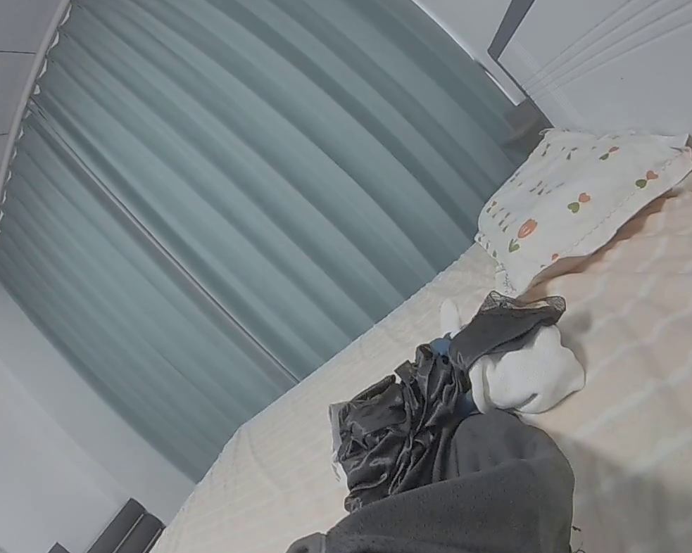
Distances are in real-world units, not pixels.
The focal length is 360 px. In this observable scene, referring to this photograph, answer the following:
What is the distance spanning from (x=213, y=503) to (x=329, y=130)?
1.575m

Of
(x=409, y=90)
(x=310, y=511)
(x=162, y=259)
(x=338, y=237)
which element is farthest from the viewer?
(x=162, y=259)

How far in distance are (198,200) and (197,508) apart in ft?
4.811

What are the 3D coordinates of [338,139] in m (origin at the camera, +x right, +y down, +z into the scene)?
(-0.027, -0.606, 1.600)

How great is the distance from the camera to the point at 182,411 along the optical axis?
2.343 m

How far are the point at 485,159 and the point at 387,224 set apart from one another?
51.1 centimetres

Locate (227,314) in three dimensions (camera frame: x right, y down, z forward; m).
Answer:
(-0.668, 0.204, 1.990)

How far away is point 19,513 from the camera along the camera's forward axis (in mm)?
1639

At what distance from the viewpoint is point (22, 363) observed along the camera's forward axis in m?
2.237

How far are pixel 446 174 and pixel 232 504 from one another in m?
1.506

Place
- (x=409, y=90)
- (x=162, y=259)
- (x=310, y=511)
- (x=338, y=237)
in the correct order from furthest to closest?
(x=162, y=259) > (x=338, y=237) > (x=409, y=90) > (x=310, y=511)

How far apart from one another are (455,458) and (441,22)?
158.3 centimetres

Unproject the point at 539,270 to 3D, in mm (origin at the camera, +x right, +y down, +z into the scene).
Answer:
(348, -20, 622)

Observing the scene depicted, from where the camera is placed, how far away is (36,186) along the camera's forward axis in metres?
2.045

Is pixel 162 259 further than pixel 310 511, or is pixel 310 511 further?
pixel 162 259

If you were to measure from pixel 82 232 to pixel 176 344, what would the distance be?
3.215 feet

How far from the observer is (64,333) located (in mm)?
2425

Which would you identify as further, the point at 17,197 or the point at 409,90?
the point at 17,197

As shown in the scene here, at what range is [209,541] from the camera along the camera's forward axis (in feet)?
2.640

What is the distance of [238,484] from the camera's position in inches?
40.89

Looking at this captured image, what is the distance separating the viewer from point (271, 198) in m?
1.740

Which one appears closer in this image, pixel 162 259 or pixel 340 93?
pixel 340 93

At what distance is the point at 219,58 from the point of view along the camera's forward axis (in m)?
1.573
